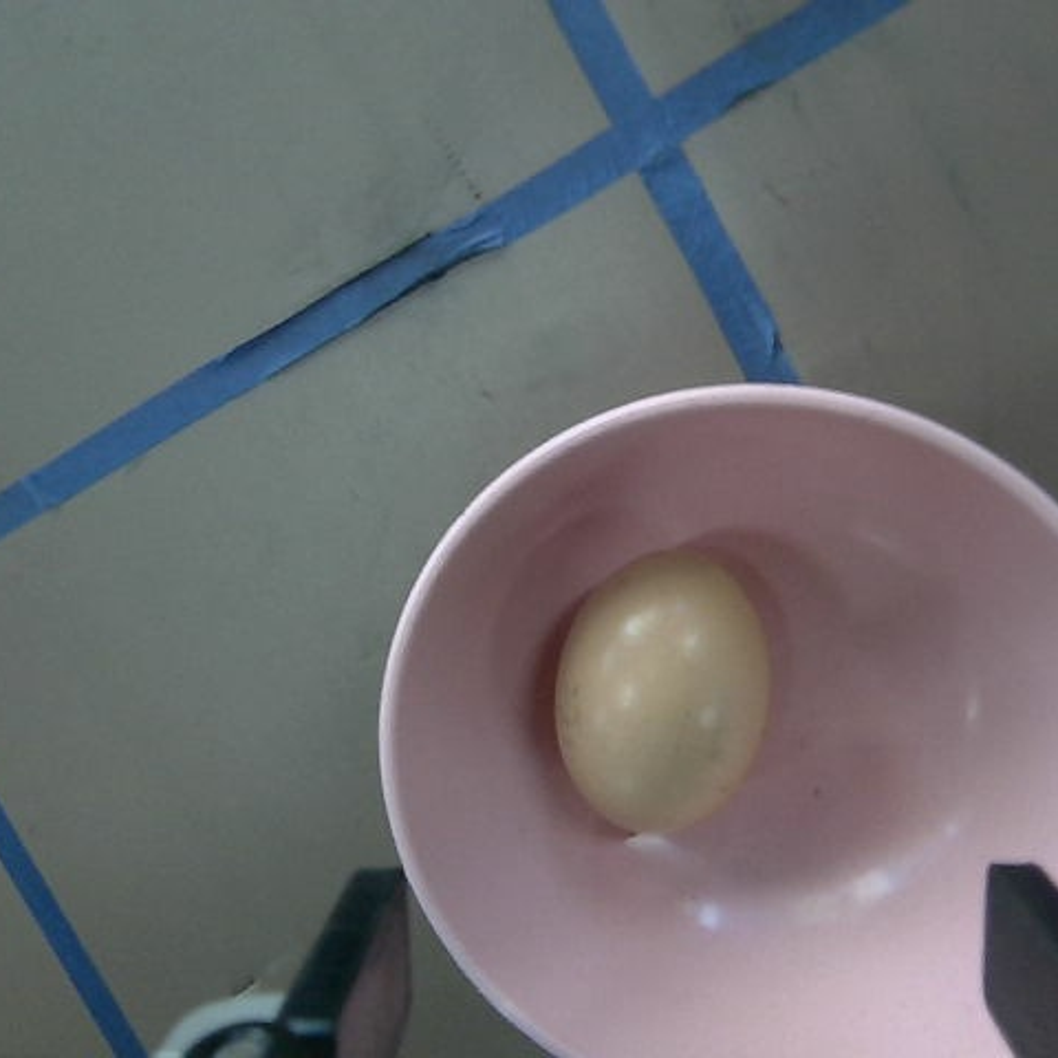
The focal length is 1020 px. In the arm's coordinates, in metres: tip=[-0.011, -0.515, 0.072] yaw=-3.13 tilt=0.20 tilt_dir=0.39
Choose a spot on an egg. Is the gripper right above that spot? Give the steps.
Egg: pixel (662, 671)
Spot straight below the gripper: (712, 794)
Gap right in the picture: about -0.010 m
Gap up in the picture: about 0.024 m
Picture right, in the arm's axes = (cos(yaw), sin(yaw)) = (cos(-3.13), sin(-3.13)) = (-1.000, -0.012)
Picture up, in the arm's axes = (-sin(yaw), cos(yaw)) = (0.012, -1.000)
Move = gap right * picture right + gap up * picture up = -0.010 * (-1.000, -0.012) + 0.024 * (0.012, -1.000) = (0.010, -0.024) m
Goal = tip + move = (-0.011, -0.515) + (0.010, -0.024) = (-0.001, -0.539) m
Distance to move = sqrt(0.010^2 + (-0.024)^2) = 0.026 m
Lined up (within 0.02 m)? 0.026 >= 0.02, so no
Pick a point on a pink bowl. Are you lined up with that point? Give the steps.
Pink bowl: pixel (970, 699)
Spot straight below the gripper: (712, 794)
Gap right in the picture: about 0.050 m
Gap up in the picture: about 0.015 m
Picture right, in the arm's axes = (cos(yaw), sin(yaw)) = (cos(-3.13), sin(-3.13)) = (-1.000, -0.012)
Picture up, in the arm's axes = (-sin(yaw), cos(yaw)) = (0.012, -1.000)
Move = gap right * picture right + gap up * picture up = 0.050 * (-1.000, -0.012) + 0.015 * (0.012, -1.000) = (-0.050, -0.016) m
Goal = tip + move = (-0.011, -0.515) + (-0.050, -0.016) = (-0.061, -0.531) m
Distance to move = sqrt((-0.050)^2 + (-0.016)^2) = 0.052 m
Lined up (within 0.02 m)? 0.052 >= 0.02, so no
